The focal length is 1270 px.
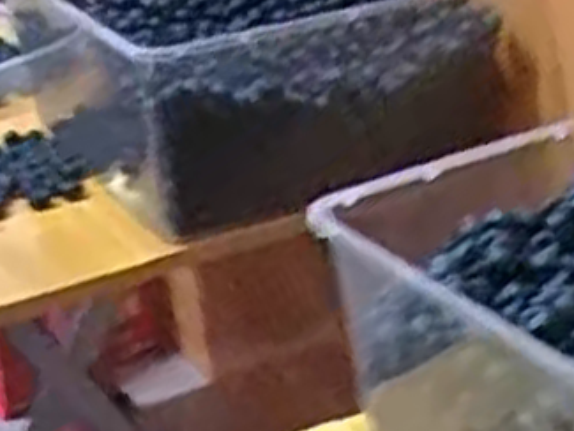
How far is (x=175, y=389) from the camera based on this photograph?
5.653 feet

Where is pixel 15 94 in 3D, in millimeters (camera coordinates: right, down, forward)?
(-241, -108, 1113)

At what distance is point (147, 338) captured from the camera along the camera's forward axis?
1697 mm

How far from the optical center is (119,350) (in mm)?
1693

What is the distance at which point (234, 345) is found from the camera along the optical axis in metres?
1.719

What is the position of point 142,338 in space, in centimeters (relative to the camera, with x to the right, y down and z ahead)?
(-19.4, 16.5, 169.5)

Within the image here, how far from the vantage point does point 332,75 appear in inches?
34.97

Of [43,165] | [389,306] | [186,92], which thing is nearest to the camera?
[389,306]

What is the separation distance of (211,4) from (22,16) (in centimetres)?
34.6

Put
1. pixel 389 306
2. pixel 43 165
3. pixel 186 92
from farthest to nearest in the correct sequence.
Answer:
pixel 43 165, pixel 186 92, pixel 389 306

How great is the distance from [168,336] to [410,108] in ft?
2.758

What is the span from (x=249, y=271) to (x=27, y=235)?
30.27 inches

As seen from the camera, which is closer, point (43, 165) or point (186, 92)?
point (186, 92)

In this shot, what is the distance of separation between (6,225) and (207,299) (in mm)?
786

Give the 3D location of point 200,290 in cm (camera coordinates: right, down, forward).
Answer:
(-11.5, 9.9, 168.0)

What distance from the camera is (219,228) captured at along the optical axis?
2.984 ft

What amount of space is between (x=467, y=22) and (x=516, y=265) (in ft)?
1.258

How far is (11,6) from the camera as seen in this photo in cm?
130.2

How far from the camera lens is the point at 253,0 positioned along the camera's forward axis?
1.049 metres

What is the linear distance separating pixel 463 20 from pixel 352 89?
0.099 m

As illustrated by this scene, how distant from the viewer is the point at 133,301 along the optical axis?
1.651 metres
